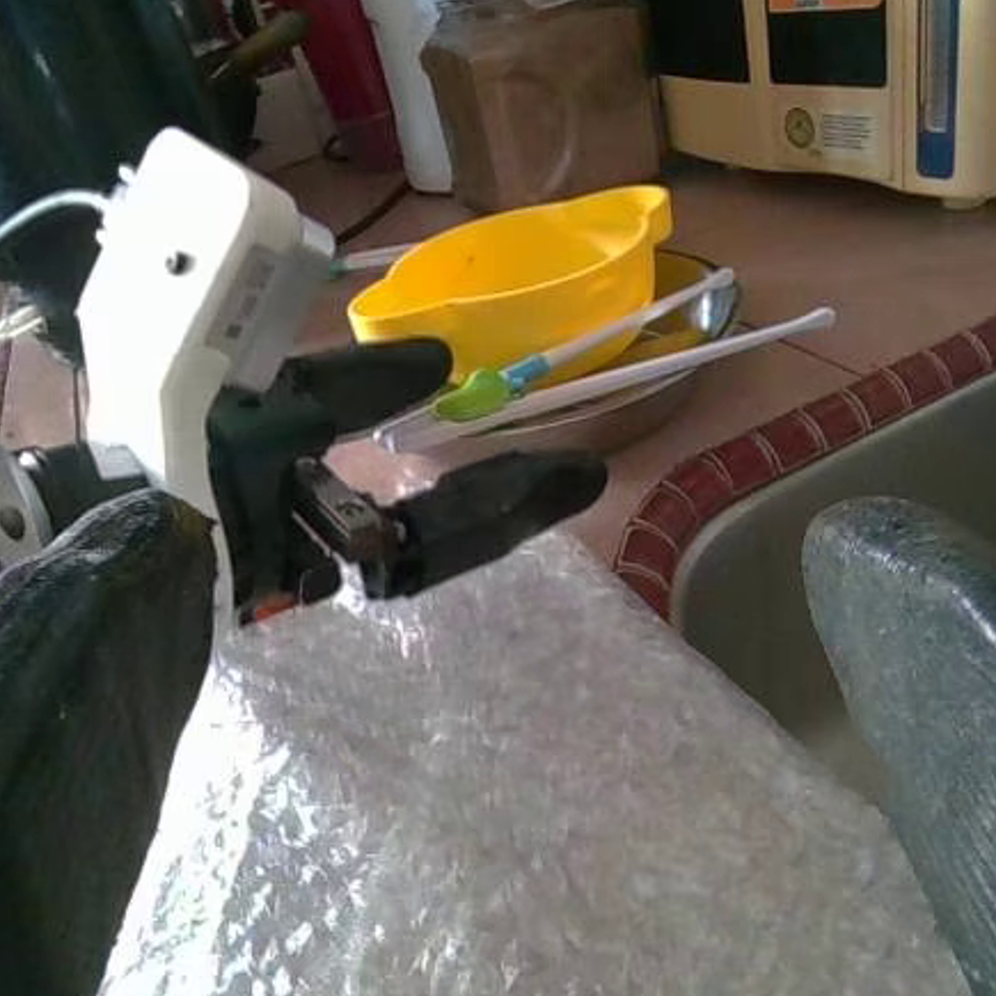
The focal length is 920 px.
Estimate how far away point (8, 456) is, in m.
0.204
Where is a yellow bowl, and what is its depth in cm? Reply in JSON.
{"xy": [484, 264], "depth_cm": 41.5}
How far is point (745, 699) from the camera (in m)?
0.198
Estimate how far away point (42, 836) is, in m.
0.061
